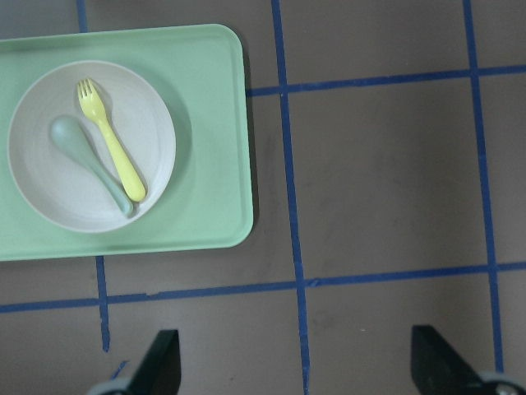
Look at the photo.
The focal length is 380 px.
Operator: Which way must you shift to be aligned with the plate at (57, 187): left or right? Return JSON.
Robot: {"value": "left"}
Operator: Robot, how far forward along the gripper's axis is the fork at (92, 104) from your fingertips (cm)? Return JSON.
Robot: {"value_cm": 31.1}
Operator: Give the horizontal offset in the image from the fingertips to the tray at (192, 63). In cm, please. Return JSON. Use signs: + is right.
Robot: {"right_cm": -10.3}
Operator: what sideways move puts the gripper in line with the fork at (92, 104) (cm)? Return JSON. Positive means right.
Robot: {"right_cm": -22.2}
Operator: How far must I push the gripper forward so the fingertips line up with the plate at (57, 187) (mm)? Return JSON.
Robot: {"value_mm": 317}
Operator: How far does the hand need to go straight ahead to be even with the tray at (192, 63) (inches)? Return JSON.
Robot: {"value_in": 13.0}
